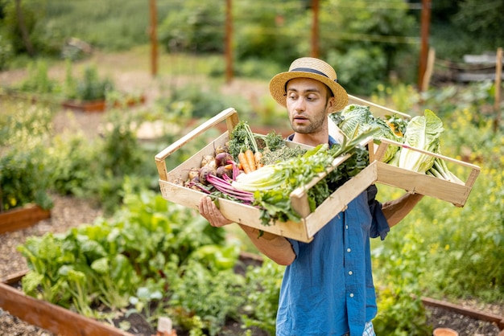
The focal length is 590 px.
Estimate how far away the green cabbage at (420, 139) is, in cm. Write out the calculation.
Edges: (430, 110), (412, 171)
Physical span ~ 32.8 cm
Apparent span = sqrt((430 - 412)**2 + (171 - 110)**2) = 64 px
Depth = focal length * physical span / apparent span = 590 * 32.8 / 64 = 302.4 cm
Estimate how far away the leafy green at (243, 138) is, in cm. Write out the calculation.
Edges: (245, 122), (253, 153)
Physical span ~ 16.3 cm
Apparent span = sqrt((253 - 245)**2 + (153 - 122)**2) = 32 px
Depth = focal length * physical span / apparent span = 590 * 16.3 / 32 = 300.5 cm
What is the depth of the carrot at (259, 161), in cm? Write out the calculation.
Edges: (257, 151), (259, 168)
Physical span ~ 8.0 cm
Apparent span = sqrt((259 - 257)**2 + (168 - 151)**2) = 17 px
Depth = focal length * physical span / apparent span = 590 * 8.0 / 17 = 277.6 cm
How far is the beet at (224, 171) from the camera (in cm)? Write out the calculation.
Edges: (216, 172), (232, 172)
Physical span ~ 7.8 cm
Apparent span = 232 - 216 = 16 px
Depth = focal length * physical span / apparent span = 590 * 7.8 / 16 = 287.6 cm
